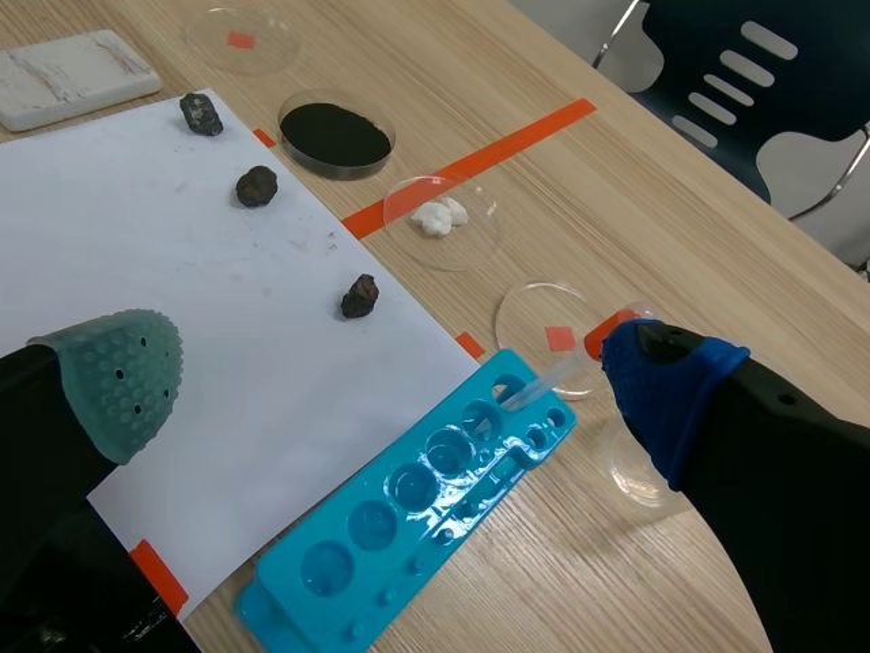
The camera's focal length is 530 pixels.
Q1. Quick check: the dark rock located at column 258, row 184 wider than 4 cm? Reply YES or NO.
A1. NO

Q2. Give me the range from the camera to the petri dish located at column 466, row 248. No need to be exact. Answer in a sentence.
A2. Looking through the camera, the petri dish located at column 466, row 248 is about 40 cm away.

Q3. Which one is closer to the lens, the blue tube rack or the white paper sheet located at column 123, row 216, in this image? Answer in a sentence.
A3. The nearer to the camera, of the blue tube rack and the white paper sheet, is the blue tube rack.

Q4. i need the depth for the dark rock located at column 258, row 184
No need to be exact. Answer in a sentence.
A4. The camera sees the dark rock located at column 258, row 184 at a depth of 35 cm.

